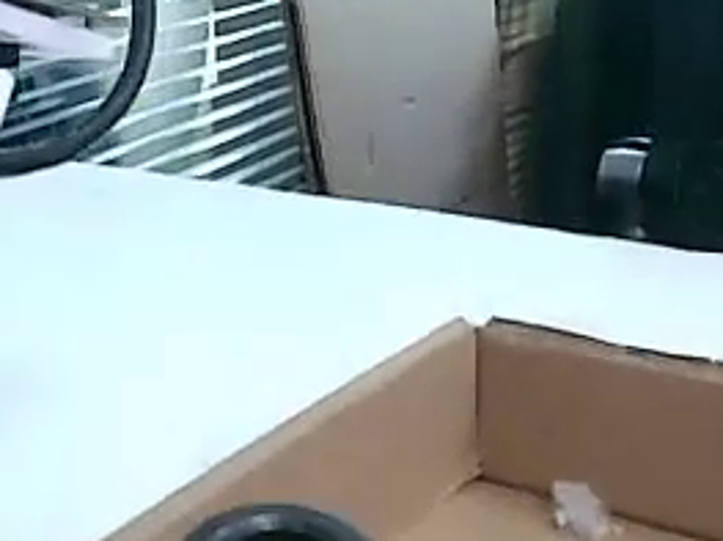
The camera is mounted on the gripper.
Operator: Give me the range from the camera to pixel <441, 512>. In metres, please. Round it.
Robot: Around 0.34 metres.
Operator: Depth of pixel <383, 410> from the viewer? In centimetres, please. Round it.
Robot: Around 32 centimetres.
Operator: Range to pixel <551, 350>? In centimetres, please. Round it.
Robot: Around 33 centimetres.
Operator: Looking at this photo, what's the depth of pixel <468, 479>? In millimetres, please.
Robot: Around 350 millimetres.
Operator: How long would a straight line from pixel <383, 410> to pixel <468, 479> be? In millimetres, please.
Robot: Around 47 millimetres.
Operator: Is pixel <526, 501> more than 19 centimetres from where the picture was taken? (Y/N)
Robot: Y.
